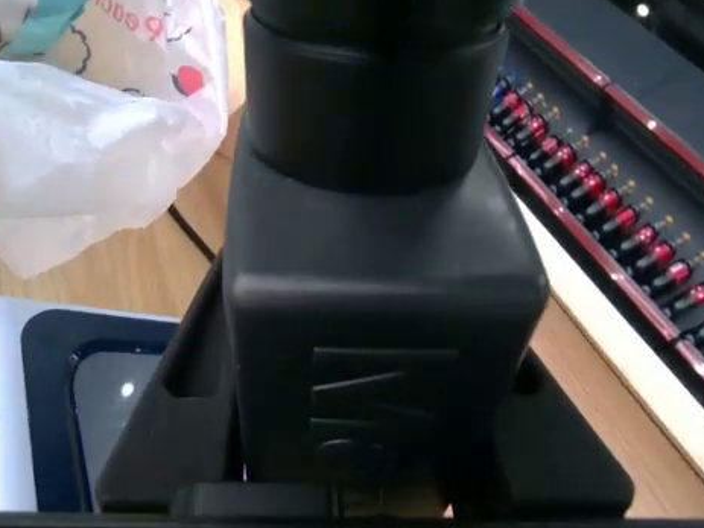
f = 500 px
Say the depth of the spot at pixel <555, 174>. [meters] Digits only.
2.096

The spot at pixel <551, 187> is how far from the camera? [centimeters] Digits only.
207.6

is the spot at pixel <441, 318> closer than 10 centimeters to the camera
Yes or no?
yes

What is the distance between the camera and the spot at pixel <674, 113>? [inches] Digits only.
81.4

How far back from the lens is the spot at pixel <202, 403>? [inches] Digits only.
3.0

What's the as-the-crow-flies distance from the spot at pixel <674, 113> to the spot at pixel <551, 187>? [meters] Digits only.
0.542

